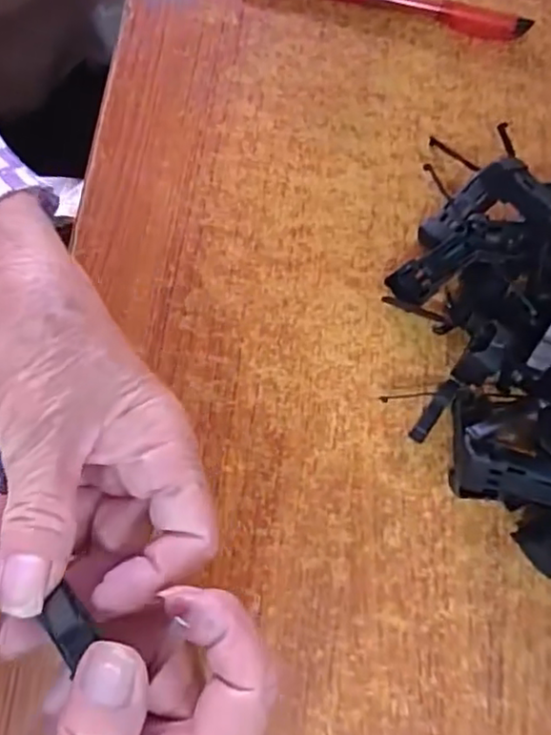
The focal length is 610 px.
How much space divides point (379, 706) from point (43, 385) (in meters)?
0.205

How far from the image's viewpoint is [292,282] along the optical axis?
31.7cm

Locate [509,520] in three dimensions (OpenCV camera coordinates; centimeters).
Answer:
(10.7, 6.6, 30.6)

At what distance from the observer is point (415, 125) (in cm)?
33.2

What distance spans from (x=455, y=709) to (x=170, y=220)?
10.27 inches

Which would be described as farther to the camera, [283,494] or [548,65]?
[548,65]

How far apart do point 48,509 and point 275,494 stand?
13.0cm

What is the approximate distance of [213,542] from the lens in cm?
21.7

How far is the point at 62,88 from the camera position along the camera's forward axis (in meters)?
0.743

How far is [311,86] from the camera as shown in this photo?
330 mm

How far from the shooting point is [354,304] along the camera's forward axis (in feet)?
1.041

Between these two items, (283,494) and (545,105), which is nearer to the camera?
(283,494)

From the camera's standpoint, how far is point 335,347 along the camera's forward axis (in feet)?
1.031

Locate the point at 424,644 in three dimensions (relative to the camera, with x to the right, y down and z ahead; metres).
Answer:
(0.064, 0.117, 0.297)

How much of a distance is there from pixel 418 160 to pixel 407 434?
0.483ft

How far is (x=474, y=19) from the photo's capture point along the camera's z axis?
1.106 feet

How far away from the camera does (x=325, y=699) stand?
0.957ft

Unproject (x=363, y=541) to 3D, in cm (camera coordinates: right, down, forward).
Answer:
(3.9, 7.6, 30.2)

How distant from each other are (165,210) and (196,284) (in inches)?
1.80

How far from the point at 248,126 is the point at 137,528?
0.220m
